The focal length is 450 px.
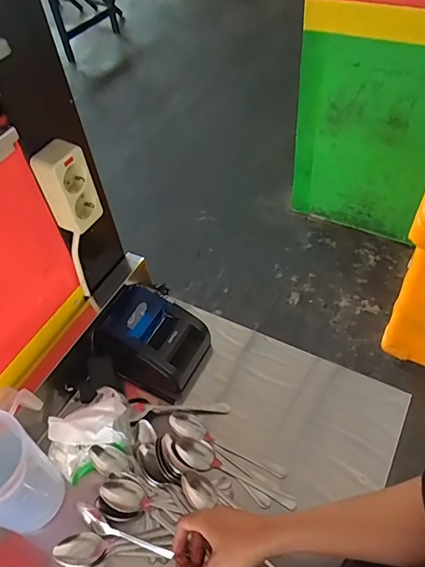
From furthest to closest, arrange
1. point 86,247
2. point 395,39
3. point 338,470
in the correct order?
point 395,39 > point 86,247 > point 338,470

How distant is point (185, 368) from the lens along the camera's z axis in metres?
0.709

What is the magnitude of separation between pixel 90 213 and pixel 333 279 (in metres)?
1.487

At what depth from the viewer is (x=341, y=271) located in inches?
77.39

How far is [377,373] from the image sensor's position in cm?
163.9

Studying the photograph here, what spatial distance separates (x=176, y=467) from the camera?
62.7cm

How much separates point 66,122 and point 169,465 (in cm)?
47.5

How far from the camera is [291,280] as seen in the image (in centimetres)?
196.1

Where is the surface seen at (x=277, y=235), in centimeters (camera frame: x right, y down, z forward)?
(30.0, -22.4, 208.9)

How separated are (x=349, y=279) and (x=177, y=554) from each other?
5.113 ft

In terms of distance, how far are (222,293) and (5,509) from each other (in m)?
1.425

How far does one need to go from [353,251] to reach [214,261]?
631 mm

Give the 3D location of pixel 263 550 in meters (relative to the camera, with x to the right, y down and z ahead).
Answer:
(0.052, 0.272, 0.460)

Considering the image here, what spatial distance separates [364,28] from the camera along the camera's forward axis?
1.442 meters

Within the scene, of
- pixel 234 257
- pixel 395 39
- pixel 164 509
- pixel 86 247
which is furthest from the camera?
pixel 234 257

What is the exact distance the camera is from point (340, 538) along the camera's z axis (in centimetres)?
42.4

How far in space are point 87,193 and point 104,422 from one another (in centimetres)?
31.3

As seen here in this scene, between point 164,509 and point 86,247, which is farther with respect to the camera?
point 86,247

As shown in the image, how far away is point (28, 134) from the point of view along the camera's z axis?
0.539m

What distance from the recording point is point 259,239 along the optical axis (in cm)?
205.0

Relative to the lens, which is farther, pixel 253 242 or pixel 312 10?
pixel 253 242

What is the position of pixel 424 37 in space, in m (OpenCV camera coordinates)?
(0.652, -0.756, 1.389)

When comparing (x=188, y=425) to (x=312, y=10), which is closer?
(x=188, y=425)
